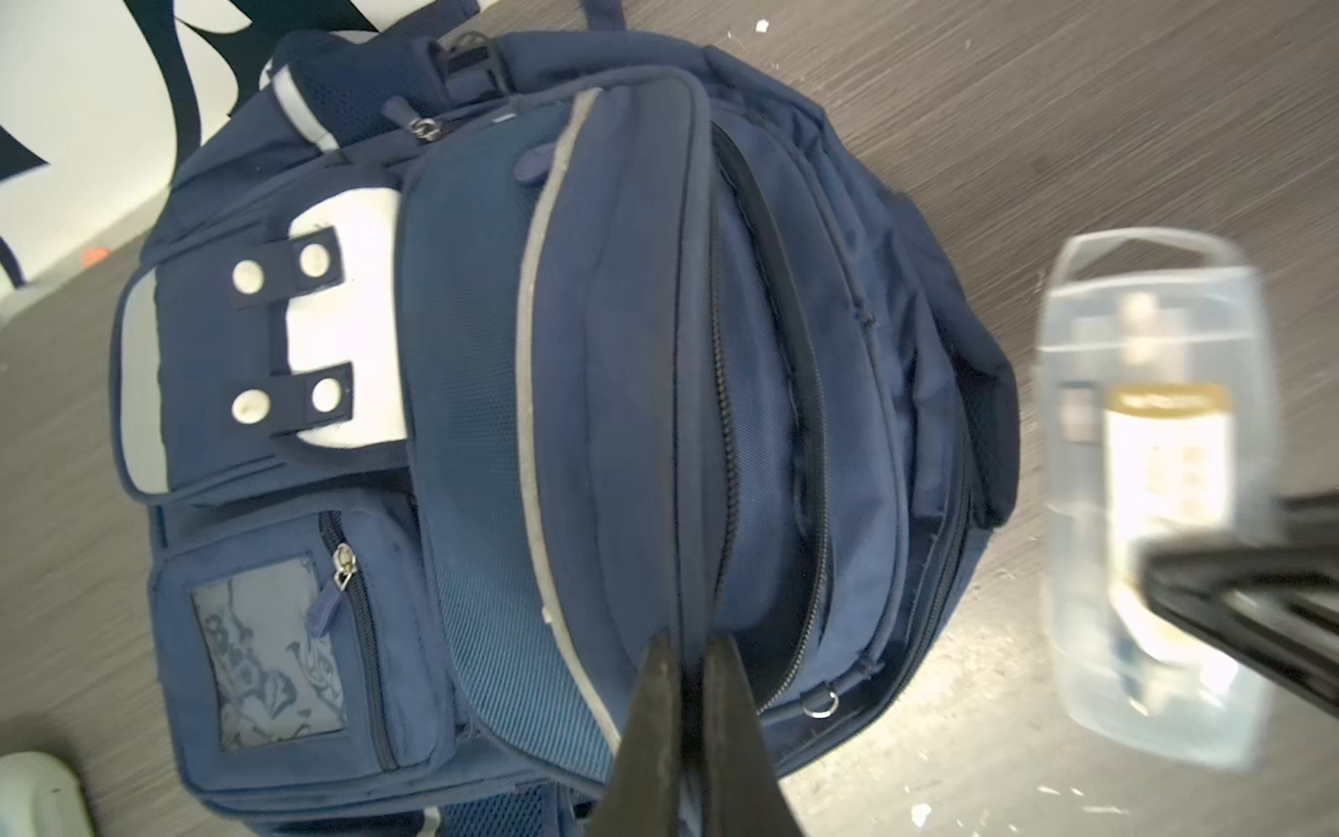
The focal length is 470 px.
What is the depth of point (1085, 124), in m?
0.263
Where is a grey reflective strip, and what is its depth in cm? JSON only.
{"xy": [141, 396], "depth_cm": 21.6}
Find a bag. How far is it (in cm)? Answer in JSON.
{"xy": [560, 204], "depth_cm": 13.7}
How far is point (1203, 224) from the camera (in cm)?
25.2
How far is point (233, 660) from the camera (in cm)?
22.4
